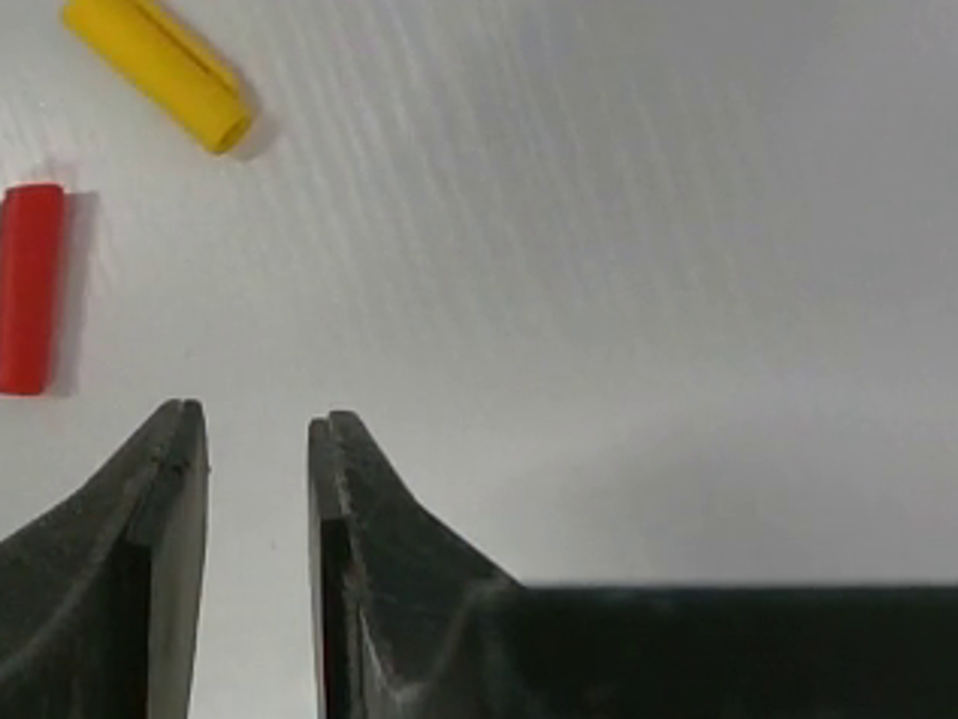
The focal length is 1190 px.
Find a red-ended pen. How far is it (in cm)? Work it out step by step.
Location: (28, 258)
Opposite edges: (17, 395), (34, 184)
Size in the image = sqrt((34 - 17)**2 + (395 - 184)**2) = 212 px
Actual size ~ 4.1 cm
Distance from the camera = focal length * actual size / size in the image = 1190 * 4.1 / 212 = 23.0 cm
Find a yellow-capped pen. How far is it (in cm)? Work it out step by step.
Location: (122, 22)
Opposite edges: (140, 87), (190, 30)
Size in the image = sqrt((190 - 140)**2 + (87 - 30)**2) = 76 px
Actual size ~ 1.5 cm
Distance from the camera = focal length * actual size / size in the image = 1190 * 1.5 / 76 = 23.5 cm
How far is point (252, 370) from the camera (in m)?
0.229
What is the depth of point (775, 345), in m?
0.206
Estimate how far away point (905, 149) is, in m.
0.201
